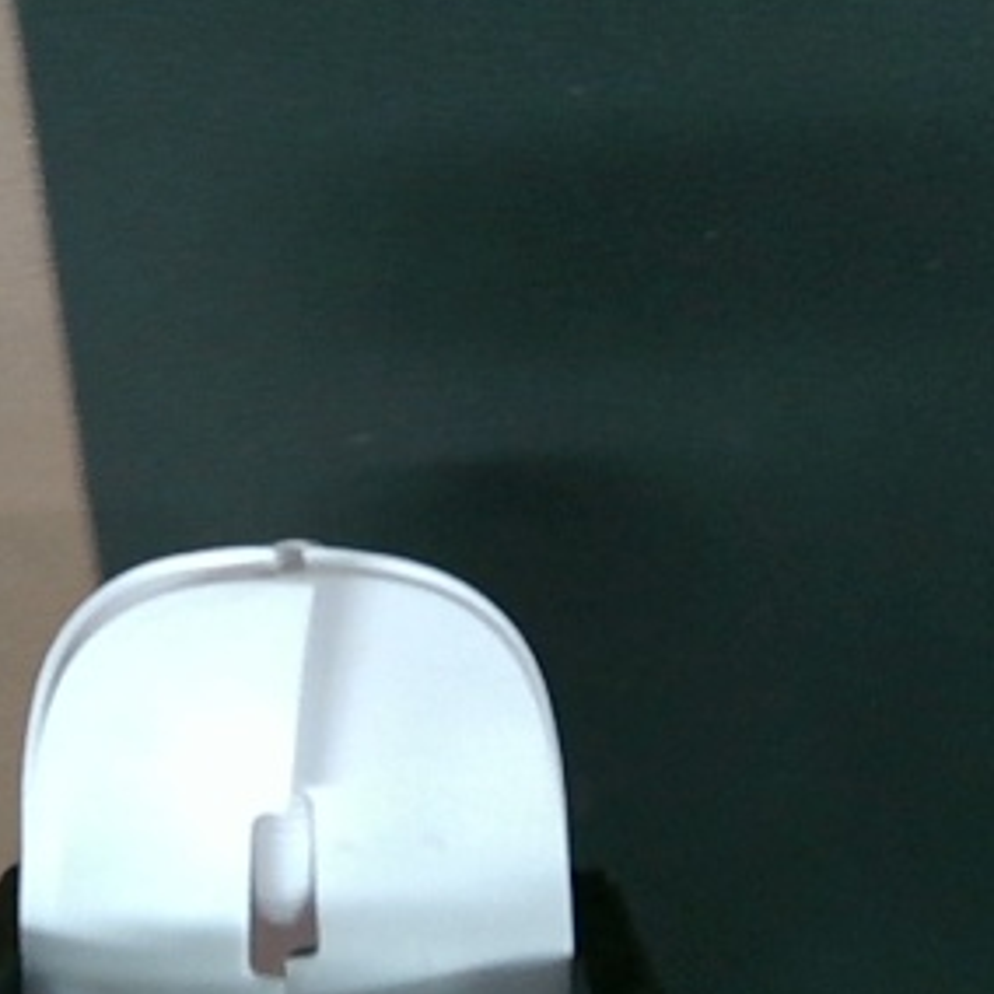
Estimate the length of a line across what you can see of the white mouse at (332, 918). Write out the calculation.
Actual span ≈ 5.2 cm
Opposite edges: (22, 918), (568, 918)
Apparent span = 568 - 22 = 546 px
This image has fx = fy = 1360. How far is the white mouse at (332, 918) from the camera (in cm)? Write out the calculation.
Distance = focal length * actual span / apparent span = 1360 * 5.2 / 546 = 13.0 cm
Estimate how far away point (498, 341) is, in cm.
20.3
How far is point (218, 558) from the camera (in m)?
0.135
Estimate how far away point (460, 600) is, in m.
0.131
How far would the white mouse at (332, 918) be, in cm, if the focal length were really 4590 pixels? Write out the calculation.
Distance = focal length * actual span / apparent span = 4590 * 5.2 / 546 = 43.7 cm
